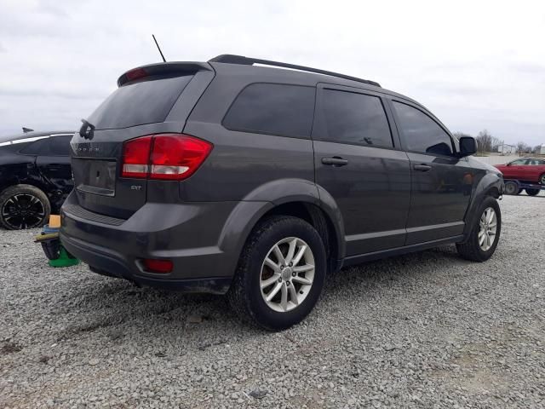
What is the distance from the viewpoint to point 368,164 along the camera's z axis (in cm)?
345

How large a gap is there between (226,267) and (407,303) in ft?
5.77

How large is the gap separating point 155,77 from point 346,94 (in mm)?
1514

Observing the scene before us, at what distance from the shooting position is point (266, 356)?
260cm

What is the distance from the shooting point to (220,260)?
2.55 meters

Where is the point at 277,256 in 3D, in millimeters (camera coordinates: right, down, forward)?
(31, 348, 2854)

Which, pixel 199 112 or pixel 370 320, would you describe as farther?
pixel 370 320

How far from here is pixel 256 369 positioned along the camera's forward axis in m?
2.45

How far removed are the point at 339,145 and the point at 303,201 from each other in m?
0.61

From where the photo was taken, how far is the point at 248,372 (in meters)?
2.41

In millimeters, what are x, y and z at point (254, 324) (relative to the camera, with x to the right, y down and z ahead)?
(-122, 797, 2861)

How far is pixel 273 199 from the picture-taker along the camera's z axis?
275 cm

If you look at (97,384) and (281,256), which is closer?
(97,384)

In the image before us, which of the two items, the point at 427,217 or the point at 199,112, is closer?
the point at 199,112

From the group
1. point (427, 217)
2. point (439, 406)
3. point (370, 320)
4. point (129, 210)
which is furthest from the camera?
point (427, 217)

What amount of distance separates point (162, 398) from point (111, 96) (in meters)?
2.15

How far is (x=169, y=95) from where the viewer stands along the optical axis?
105 inches

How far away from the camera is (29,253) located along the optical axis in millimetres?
4961

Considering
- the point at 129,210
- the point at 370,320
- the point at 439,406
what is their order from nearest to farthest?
the point at 439,406 < the point at 129,210 < the point at 370,320

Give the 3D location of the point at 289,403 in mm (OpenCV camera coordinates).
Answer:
(87, 993, 2145)

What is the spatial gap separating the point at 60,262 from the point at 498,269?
4.65 m

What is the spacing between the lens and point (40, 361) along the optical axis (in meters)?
2.48

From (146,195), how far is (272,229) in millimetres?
813
